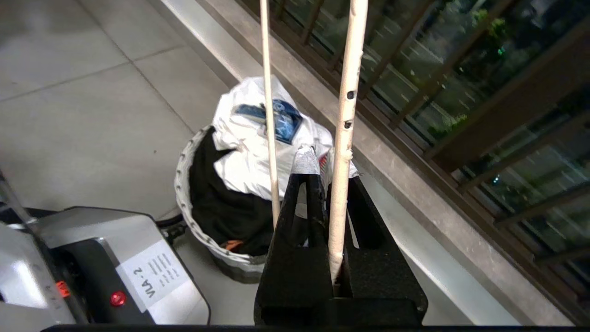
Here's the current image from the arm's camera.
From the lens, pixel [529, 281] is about 29.5 inches away.
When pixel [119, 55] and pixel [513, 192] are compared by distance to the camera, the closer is pixel [513, 192].
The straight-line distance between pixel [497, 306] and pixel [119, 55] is 56.7 inches.
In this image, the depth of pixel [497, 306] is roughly 30.5 inches.
